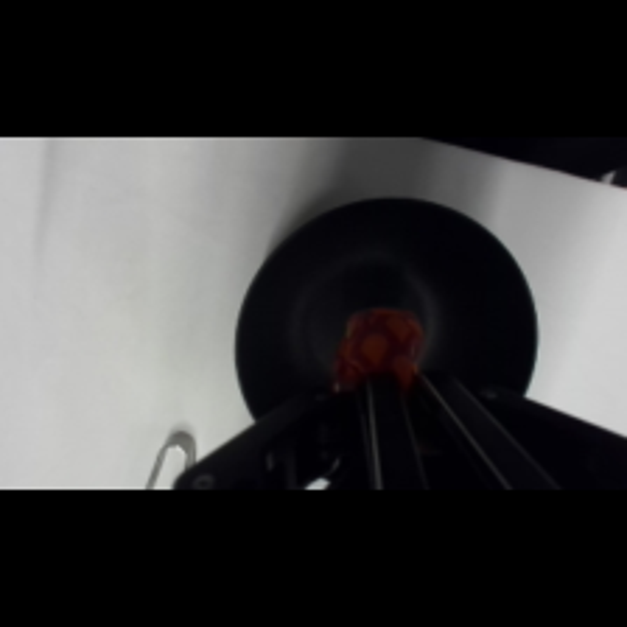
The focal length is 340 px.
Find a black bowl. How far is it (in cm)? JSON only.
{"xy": [474, 303], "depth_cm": 22.8}
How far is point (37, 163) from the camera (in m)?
0.221
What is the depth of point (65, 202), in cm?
22.7
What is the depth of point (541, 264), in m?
0.253
